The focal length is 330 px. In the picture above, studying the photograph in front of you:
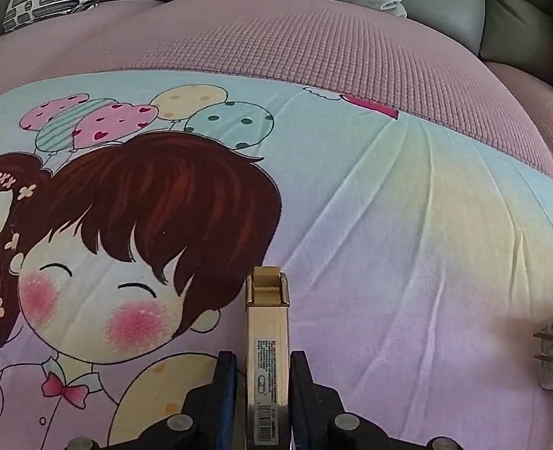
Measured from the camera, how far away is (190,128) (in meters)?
0.202

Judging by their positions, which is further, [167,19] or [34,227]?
[167,19]

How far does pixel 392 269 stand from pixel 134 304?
0.120 m

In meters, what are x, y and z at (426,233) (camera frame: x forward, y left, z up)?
(0.164, -0.082, -0.002)

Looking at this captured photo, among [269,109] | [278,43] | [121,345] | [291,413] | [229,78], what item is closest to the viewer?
[291,413]

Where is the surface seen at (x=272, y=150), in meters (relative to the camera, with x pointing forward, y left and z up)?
(0.192, 0.002, 0.045)

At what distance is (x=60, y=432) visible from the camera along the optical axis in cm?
9.0

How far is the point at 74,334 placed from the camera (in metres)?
0.116

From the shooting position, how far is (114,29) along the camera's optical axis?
0.413 m

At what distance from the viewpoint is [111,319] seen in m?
0.122

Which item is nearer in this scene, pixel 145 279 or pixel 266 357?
pixel 266 357

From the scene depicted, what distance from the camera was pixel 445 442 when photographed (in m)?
0.061

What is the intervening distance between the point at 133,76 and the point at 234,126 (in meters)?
0.148

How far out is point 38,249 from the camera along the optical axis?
136 mm

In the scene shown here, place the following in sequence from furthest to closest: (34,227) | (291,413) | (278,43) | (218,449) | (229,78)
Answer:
(278,43) > (229,78) > (34,227) > (291,413) > (218,449)

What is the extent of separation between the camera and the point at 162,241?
146 millimetres

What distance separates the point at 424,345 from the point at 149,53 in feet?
1.296

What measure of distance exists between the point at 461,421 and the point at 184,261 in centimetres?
14.5

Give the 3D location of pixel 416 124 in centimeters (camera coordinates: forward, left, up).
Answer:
(24.4, -11.6, 8.7)

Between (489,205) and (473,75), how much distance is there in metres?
0.345

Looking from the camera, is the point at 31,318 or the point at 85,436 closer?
the point at 85,436

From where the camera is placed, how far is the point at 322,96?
0.252m

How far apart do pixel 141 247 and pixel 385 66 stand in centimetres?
33.3
